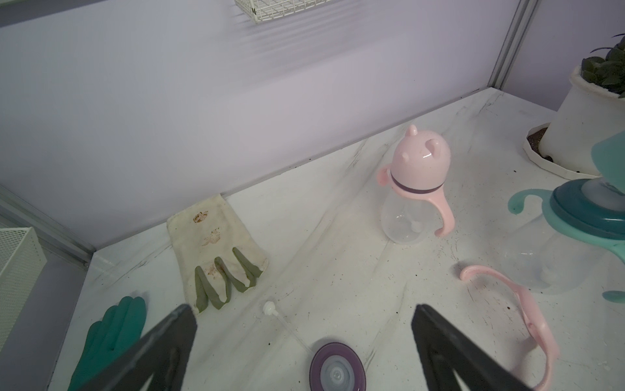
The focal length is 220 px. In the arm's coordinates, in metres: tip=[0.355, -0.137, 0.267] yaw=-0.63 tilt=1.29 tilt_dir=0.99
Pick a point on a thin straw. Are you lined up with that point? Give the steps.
Thin straw: at (269, 307)
Going straight down, the gripper lands: below the image
Error right in the image ~ -0.097 m
Error up in the image ~ 0.097 m
Image right, in the arm's axes = (cos(yaw), sin(yaw)) = (cos(-0.63), sin(-0.63)) = (0.808, -0.589)
Image up, in the arm's axes = (-sin(yaw), cos(yaw)) = (0.589, 0.808)
Move = error right * image right + error up * image up = -0.097 * (0.808, -0.589) + 0.097 * (0.589, 0.808) = (-0.021, 0.136) m
New position = tip + move = (0.355, -0.137) + (-0.021, 0.136) = (0.334, -0.001) m
Distance to move = sqrt((-0.021)**2 + 0.136**2) = 0.138 m
Lined up (within 0.02 m)? 0.138 >= 0.02, so no
